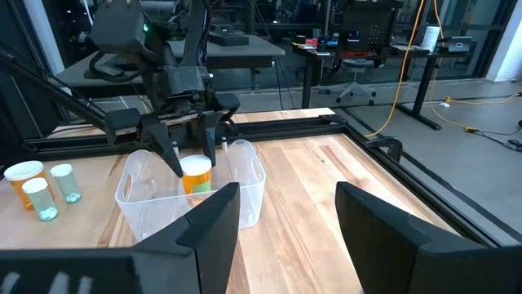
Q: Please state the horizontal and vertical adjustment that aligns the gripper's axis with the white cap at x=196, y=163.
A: Left 10.8 cm, down 9.4 cm
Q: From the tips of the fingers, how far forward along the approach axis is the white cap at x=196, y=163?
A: 23.8 cm
